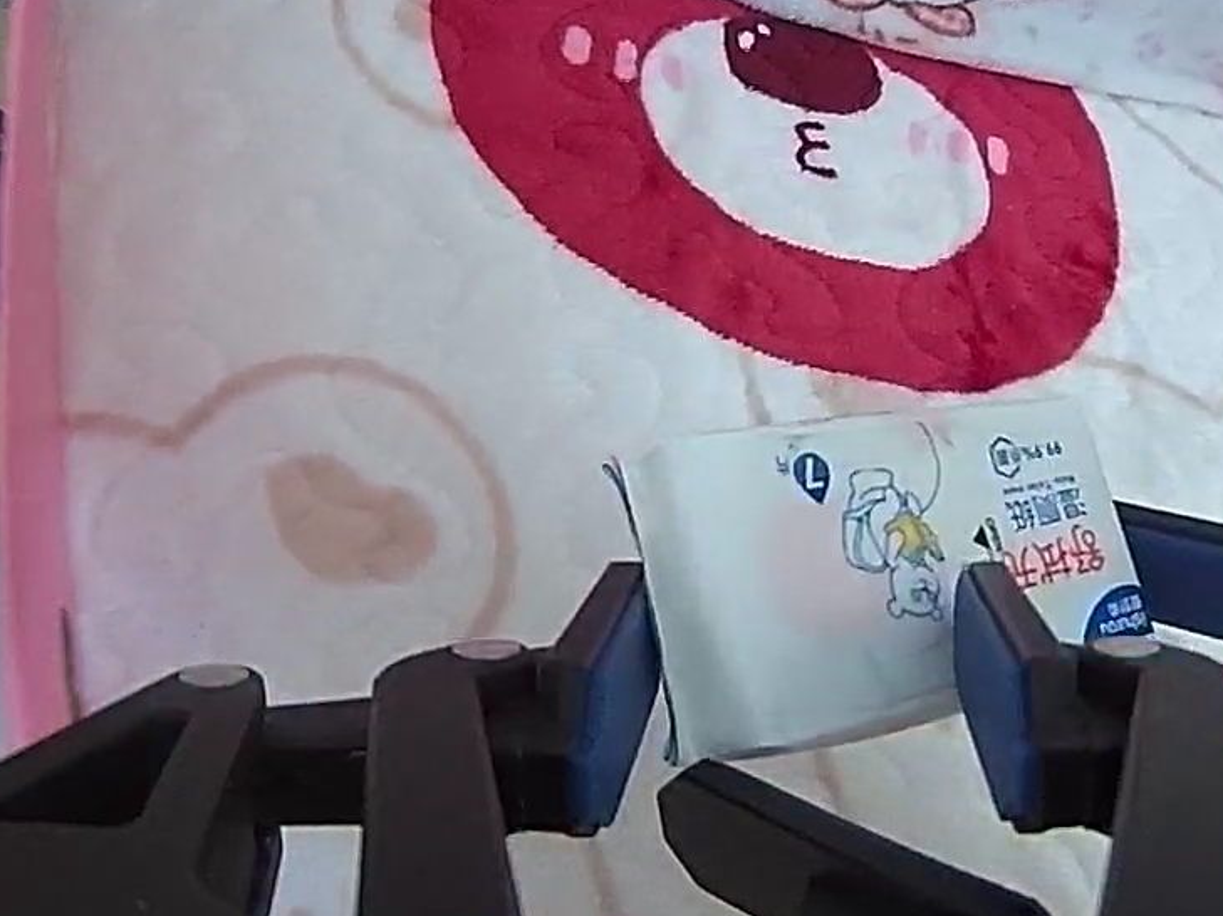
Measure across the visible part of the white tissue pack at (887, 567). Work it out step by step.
Actual size ≈ 4.1 cm
Edge pixels: (859, 418), (918, 723)
Apparent size = √((918 − 859)² + (723 − 418)²) = 311 px
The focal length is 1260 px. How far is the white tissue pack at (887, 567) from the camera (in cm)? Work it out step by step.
Distance = focal length × actual size ÷ apparent size = 1260 × 4.1 ÷ 311 = 16.6 cm
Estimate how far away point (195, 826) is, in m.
0.07
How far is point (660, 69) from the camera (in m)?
0.34
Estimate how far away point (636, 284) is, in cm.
31.3
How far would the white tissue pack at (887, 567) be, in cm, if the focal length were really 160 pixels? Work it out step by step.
Distance = focal length × actual size ÷ apparent size = 160 × 4.1 ÷ 311 = 2.1 cm
